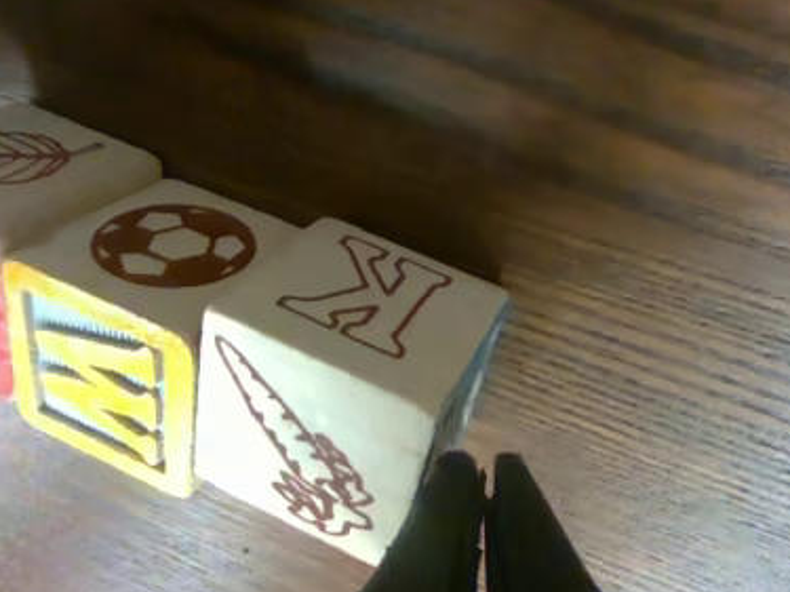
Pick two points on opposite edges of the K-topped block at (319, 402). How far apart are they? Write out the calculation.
True span ~ 3.9 cm
Edges: (272, 513), (387, 244)
Apparent span = sqrt((387 - 272)**2 + (513 - 244)**2) = 293 px
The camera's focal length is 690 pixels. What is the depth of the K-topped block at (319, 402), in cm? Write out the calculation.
Depth = focal length * true span / apparent span = 690 * 3.9 / 293 = 9.2 cm
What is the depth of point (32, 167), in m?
0.10
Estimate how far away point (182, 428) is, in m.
0.09
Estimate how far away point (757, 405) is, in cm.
9.8
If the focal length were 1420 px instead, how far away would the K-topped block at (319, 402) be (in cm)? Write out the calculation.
Depth = focal length * true span / apparent span = 1420 * 3.9 / 293 = 18.9 cm
